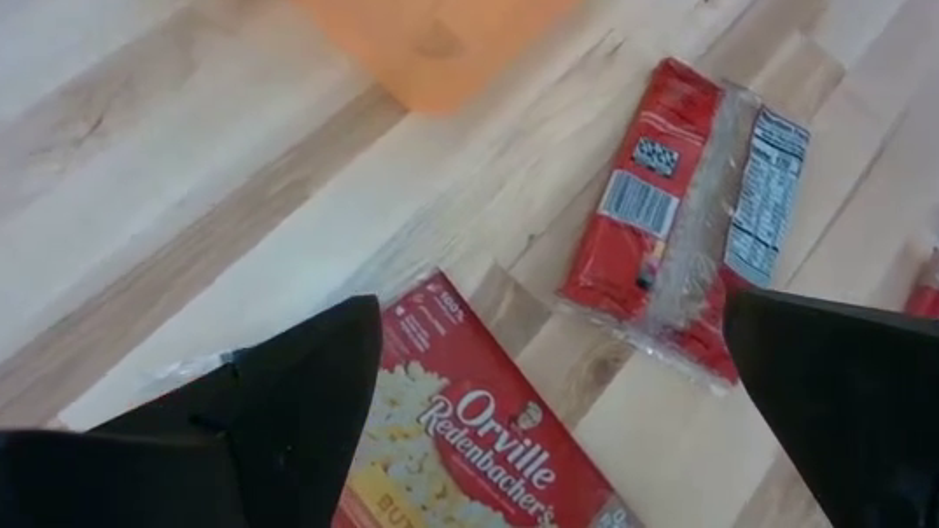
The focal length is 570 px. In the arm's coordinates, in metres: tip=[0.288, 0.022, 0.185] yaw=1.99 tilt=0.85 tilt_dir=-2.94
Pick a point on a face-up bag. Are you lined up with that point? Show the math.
Face-up bag: at (462, 430)
Going straight down, the gripper lands at: (433, 428)
Error right in the image ≈ 0.014 m
Error up in the image ≈ -0.001 m
Image right, in the arm's axes = (cos(yaw), sin(yaw)) = (cos(1.99), sin(1.99)) = (-0.407, 0.913)
Image up, in the arm's axes = (-sin(yaw), cos(yaw)) = (-0.913, -0.407)
Move = error right × image right + error up × image up = 0.014 × (-0.407, 0.913) + (-0.001) × (-0.913, -0.407) = (-0.005, 0.013) m
Target = tip + move = (0.288, 0.022) + (-0.005, 0.013) = (0.283, 0.035) m
Distance to move = √((-0.005)² + 0.013²) = 0.014 m
Lined up (within 0.02 m)? 0.014 < 0.02, so yes
